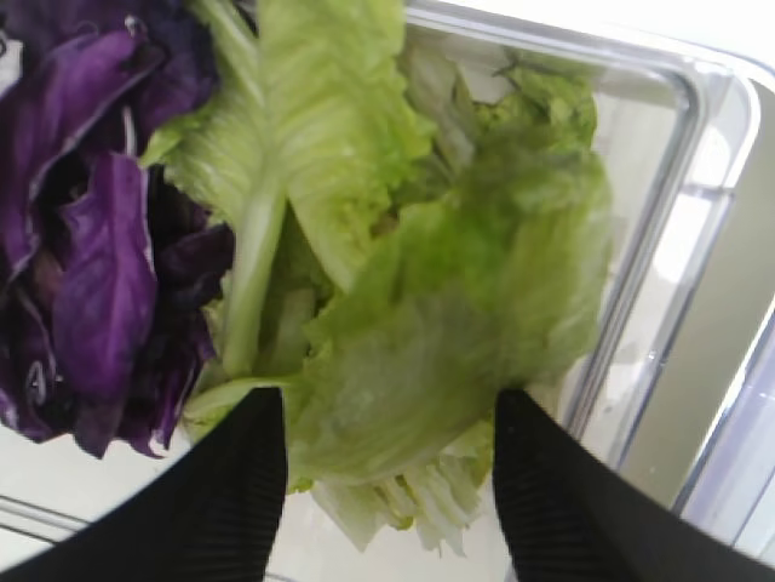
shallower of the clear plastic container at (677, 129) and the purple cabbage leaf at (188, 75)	clear plastic container
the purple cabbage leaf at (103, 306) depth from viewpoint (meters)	0.141
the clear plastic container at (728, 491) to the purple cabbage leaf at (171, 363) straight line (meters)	0.162
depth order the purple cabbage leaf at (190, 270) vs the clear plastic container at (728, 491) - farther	clear plastic container
